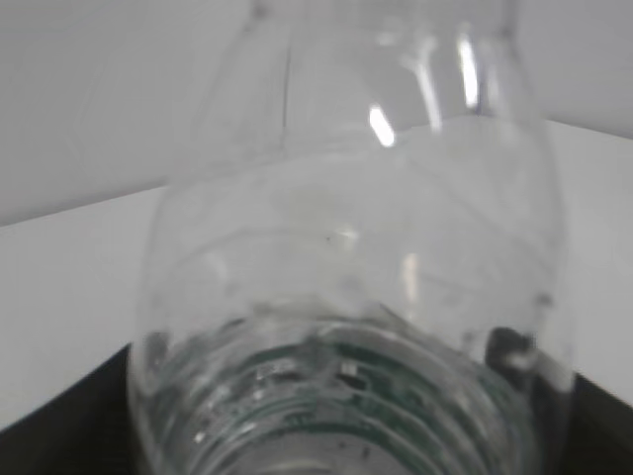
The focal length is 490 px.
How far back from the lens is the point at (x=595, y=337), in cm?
About 24.9 centimeters.
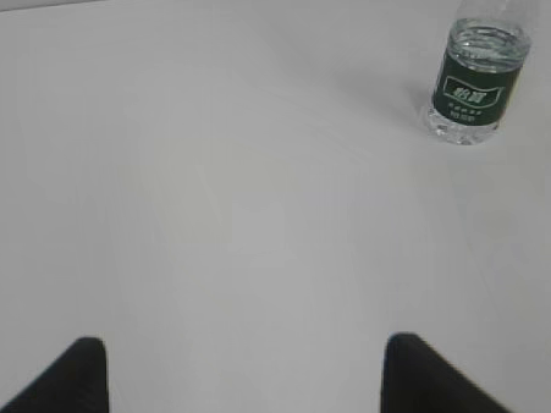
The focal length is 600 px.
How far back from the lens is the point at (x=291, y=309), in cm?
About 39.1 centimeters.
